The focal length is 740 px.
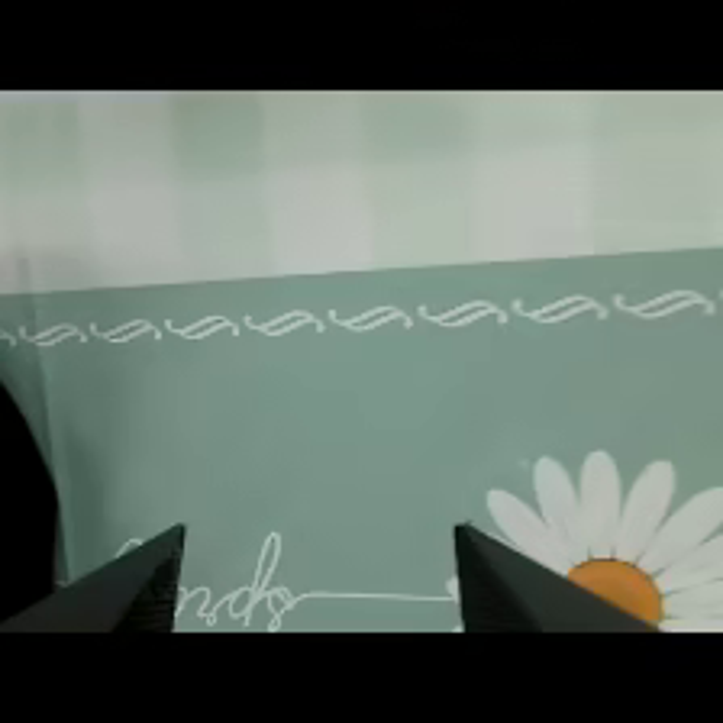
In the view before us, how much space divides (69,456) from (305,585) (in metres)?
0.123

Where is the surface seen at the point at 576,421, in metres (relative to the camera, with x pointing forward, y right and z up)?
(0.284, 0.101, -0.008)

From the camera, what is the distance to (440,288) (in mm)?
288

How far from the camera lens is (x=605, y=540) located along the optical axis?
28.7cm

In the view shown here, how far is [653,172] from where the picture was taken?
10.47 inches

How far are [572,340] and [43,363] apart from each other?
0.227 meters

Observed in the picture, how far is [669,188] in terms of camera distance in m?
0.266

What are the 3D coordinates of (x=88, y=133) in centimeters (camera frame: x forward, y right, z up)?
(30.9, -9.4, 11.2)

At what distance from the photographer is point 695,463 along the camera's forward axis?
0.276 metres

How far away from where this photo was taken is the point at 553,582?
6.04 inches

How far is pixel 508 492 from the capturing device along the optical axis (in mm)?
294

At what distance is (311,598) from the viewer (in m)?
0.324

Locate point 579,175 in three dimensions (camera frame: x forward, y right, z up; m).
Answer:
(0.271, 0.097, 0.083)

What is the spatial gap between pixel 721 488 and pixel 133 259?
0.249 meters

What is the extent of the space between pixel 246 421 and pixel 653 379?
161 mm

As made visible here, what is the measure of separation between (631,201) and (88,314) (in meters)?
0.224

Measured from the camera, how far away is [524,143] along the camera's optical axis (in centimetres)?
27.3

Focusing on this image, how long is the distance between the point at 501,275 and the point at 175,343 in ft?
0.452
